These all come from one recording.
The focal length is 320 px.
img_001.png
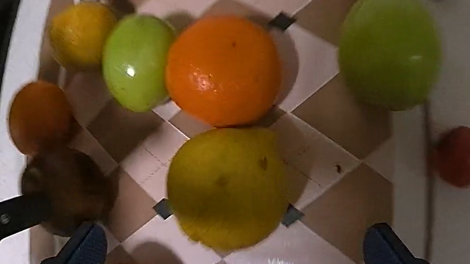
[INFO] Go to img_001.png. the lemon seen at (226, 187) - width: 58 millimetres.
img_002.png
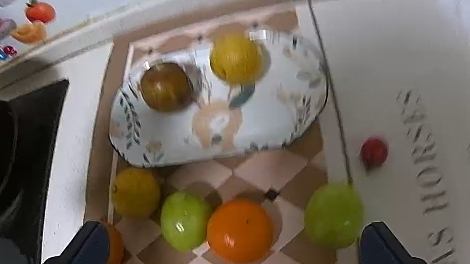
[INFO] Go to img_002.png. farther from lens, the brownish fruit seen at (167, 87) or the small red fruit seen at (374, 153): The brownish fruit.
